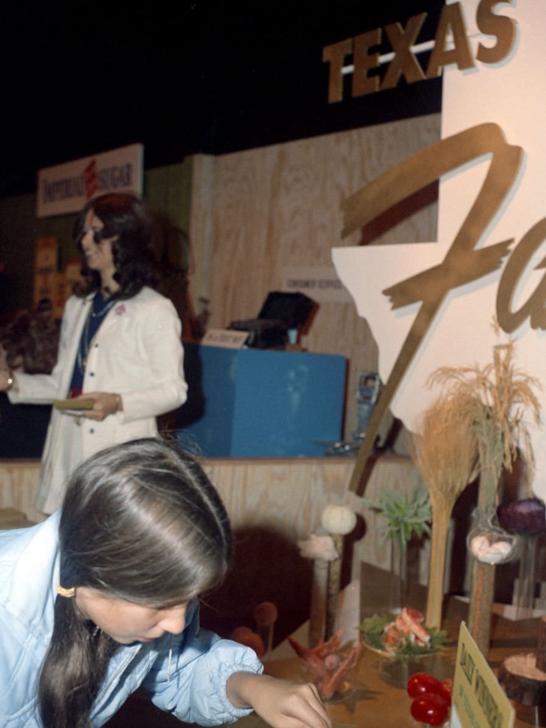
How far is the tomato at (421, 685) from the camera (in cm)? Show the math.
Edge pixels: (406, 685), (440, 685)
Actual size ≈ 6.8 cm
Size in the image = 440 - 406 = 34 px
Focal length ≈ 860 px
Depth = focal length * actual size / size in the image = 860 * 6.8 / 34 = 172.0 cm
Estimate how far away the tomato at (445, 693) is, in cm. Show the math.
Edge pixels: (449, 678), (448, 705)
Actual size ≈ 5.2 cm
Size in the image = sqrt((449 - 448)^2 + (705 - 678)^2) = 27 px
Depth = focal length * actual size / size in the image = 860 * 5.2 / 27 = 165.6 cm
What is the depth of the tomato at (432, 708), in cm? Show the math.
Edge pixels: (410, 710), (449, 710)
Actual size ≈ 7.3 cm
Size in the image = 449 - 410 = 39 px
Depth = focal length * actual size / size in the image = 860 * 7.3 / 39 = 161.0 cm
